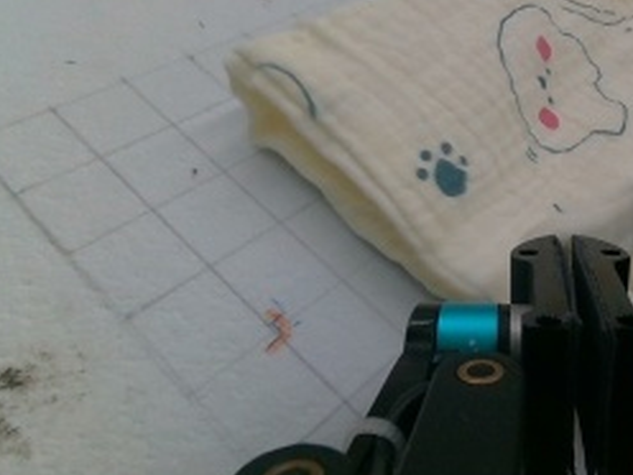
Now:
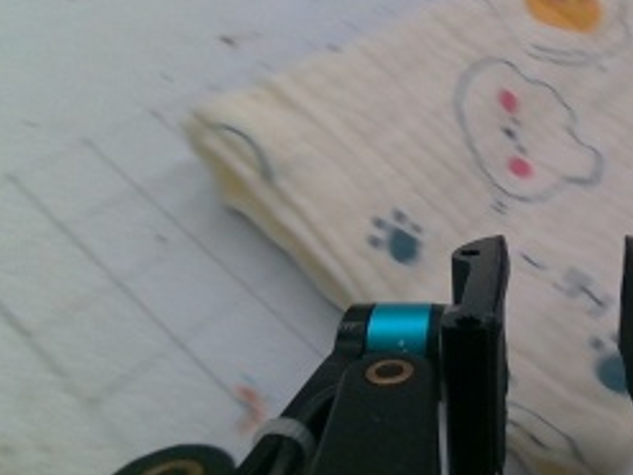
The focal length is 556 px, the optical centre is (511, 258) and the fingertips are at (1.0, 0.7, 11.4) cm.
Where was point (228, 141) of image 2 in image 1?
[272, 79]
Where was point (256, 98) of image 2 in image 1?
[298, 39]
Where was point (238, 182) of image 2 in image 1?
[281, 119]
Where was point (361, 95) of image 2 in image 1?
[401, 36]
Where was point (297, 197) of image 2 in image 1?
[342, 132]
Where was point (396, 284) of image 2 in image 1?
[444, 216]
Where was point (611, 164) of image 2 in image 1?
out of view
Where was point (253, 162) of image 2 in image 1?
[298, 98]
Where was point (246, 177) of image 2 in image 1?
[290, 114]
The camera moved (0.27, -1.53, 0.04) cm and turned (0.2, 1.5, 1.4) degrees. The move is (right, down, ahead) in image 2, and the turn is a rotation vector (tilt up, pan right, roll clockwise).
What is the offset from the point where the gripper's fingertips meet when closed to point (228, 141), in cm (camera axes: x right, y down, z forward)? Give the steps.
Same point in image 1: (272, 79)
Lens distortion: small
Corrected for the turn = (272, 79) rotated by (-0.2, -1.5, -1.4) degrees = (250, 85)
Parallax in y = 85 − 141 = -56 px
Pixels from centre = 85 − 258 = -173 px
Depth = (focal length × move down − pixels from centre × move ahead) / parallax = (556 × (-1.53) − (-173) × 0.04) / (-56) = (-850.68 − (-6.92)) / (-56) = -843.76 / (-56) = 15.1 cm
Right of the camera = (x − centre x) × depth / focal length = (228 − 511) × 15.1 / 556 = -7.7 cm
Down from the camera = (y − centre y) × depth / focal length = (141 − 258) × 15.1 / 556 = -3.2 cm
From the fingertips = (right, down, depth) − fingertips = (-7.7, -3.2, 15.1) − (1.0, 0.7, 11.4) = (-8.7, -3.9, 3.7) cm
Between the fingers? no
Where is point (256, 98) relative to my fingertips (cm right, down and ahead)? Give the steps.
Same point in image 1: (298, 39)
Lens distortion: small
Corrected for the turn = (298, 39) rotated by (-0.2, -1.5, -1.4) degrees = (276, 44)
Parallax in y = 44 − 98 = -54 px
Pixels from centre = 44 − 258 = -214 px
Depth = (focal length × move down − pixels from centre × move ahead) / parallax = (556 × (-1.53) − (-214) × 0.04) / (-54) = (-850.68 − (-8.56)) / (-54) = -842.12 / (-54) = 15.6 cm
Right of the camera = (x − centre x) × depth / focal length = (256 − 511) × 15.6 / 556 = -7.2 cm
Down from the camera = (y − centre y) × depth / focal length = (98 − 258) × 15.6 / 556 = -4.5 cm
From the fingertips = (right, down, depth) − fingertips = (-7.2, -4.5, 15.6) − (1.0, 0.7, 11.4) = (-8.2, -5.2, 4.2) cm
Between the fingers? no
